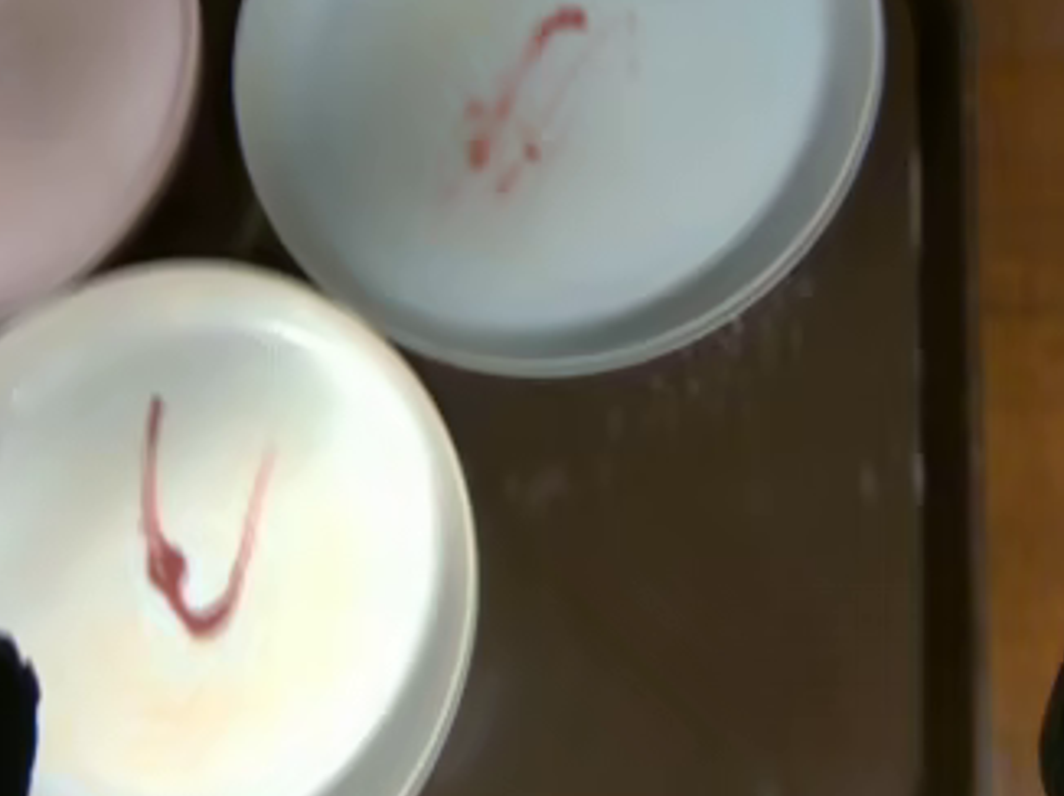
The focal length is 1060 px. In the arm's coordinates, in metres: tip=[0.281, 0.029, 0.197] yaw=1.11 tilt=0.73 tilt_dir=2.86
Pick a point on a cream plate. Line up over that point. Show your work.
Cream plate: pixel (168, 523)
Spot straight below the gripper: (657, 643)
Offset right in the picture ~ -0.143 m
Offset up in the picture ~ 0.033 m
Picture right, in the arm's axes = (cos(yaw), sin(yaw)) = (cos(1.11), sin(1.11)) = (0.445, 0.896)
Picture up, in the arm's axes = (-sin(yaw), cos(yaw)) = (-0.896, 0.445)
Move = offset right * picture right + offset up * picture up = -0.143 * (0.445, 0.896) + 0.033 * (-0.896, 0.445) = (-0.093, -0.113) m
Target = tip + move = (0.281, 0.029) + (-0.093, -0.113) = (0.188, -0.084) m
Length of the move = sqrt((-0.093)**2 + (-0.113)**2) = 0.146 m
Lined up before moving (within 0.02 m)? 0.146 >= 0.02, so no
